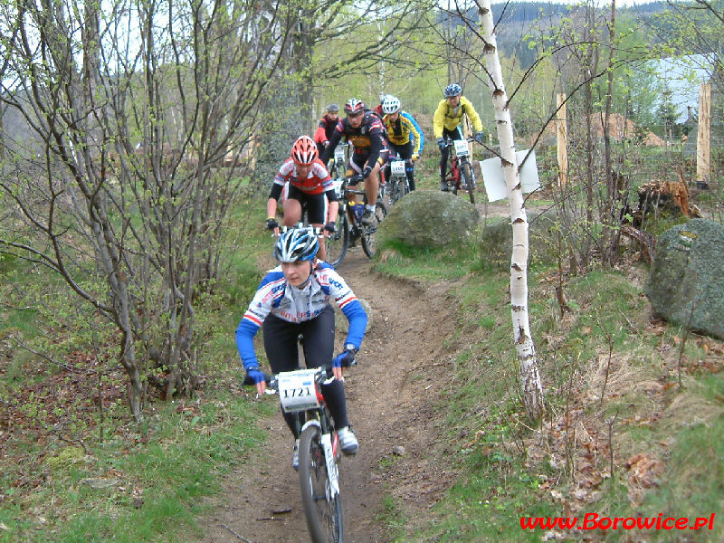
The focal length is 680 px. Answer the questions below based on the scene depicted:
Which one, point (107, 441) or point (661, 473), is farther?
point (107, 441)

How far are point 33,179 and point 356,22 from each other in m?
8.61

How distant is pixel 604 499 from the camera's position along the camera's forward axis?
3.77 metres

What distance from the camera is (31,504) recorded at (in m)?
4.70

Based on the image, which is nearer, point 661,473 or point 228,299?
point 661,473

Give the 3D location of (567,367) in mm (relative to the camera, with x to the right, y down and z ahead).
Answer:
(1636, 766, 5406)

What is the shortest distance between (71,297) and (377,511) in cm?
368

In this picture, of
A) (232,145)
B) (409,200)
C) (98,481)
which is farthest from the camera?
(409,200)

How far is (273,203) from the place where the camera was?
319 inches

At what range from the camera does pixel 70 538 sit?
4277mm

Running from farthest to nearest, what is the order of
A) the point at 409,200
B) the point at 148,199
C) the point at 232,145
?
the point at 409,200, the point at 232,145, the point at 148,199

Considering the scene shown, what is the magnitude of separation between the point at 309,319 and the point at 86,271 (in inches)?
102

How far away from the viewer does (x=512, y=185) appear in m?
4.90

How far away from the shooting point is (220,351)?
773 cm

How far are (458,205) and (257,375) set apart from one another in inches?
287

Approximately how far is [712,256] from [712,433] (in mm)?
2293

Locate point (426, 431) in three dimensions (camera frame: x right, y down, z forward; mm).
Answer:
(590, 1456, 6203)

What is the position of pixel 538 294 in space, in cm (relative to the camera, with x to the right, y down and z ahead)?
(190, 25, 730)

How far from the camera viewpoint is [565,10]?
6.54m

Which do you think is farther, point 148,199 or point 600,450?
point 148,199

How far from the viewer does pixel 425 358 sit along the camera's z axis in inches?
316

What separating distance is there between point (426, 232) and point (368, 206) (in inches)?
42.3

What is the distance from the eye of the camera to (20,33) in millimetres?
5055
